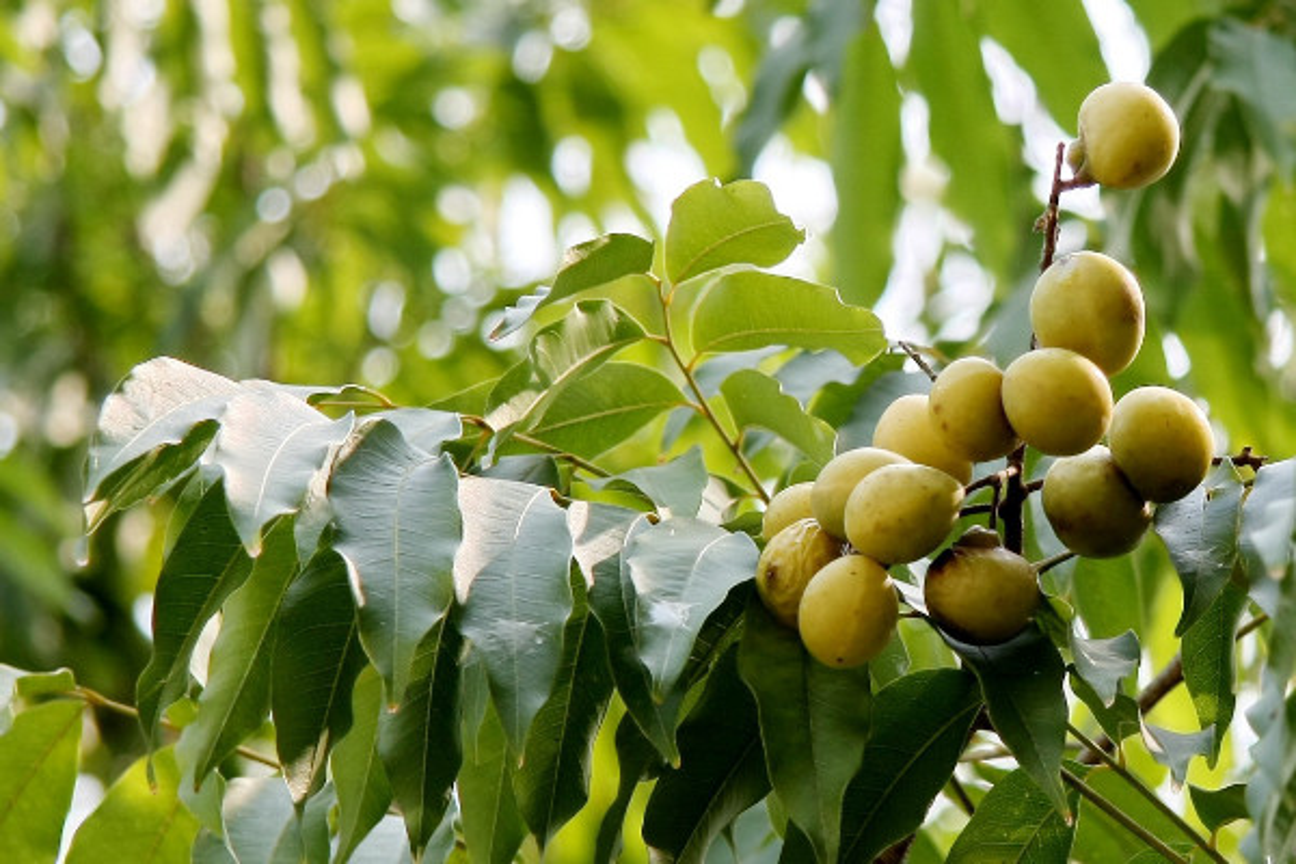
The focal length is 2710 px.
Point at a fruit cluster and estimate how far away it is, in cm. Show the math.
Location: (999, 424)
Endpoints: (826, 662), (1176, 122)
Apparent size = √((1176 - 826)² + (662 - 122)²) = 644 px
Physical size ≈ 11.8 cm
Distance = focal length · physical size / apparent size = 2710 · 11.8 / 644 = 49.7 cm
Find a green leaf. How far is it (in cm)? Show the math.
Location: (396, 545)
Endpoints: (389, 424), (402, 696)
Apparent size = √((402 - 389)² + (696 - 424)²) = 272 px
Physical size ≈ 4.9 cm
Distance = focal length · physical size / apparent size = 2710 · 4.9 / 272 = 48.8 cm
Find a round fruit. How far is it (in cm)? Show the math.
Location: (1089, 309)
Endpoints: (1046, 271), (1137, 353)
Apparent size = √((1137 - 1046)² + (353 - 271)²) = 122 px
Physical size ≈ 2.3 cm
Distance = focal length · physical size / apparent size = 2710 · 2.3 / 122 = 51.1 cm
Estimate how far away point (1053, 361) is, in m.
0.496
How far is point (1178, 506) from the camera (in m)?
0.511
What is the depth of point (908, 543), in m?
0.486
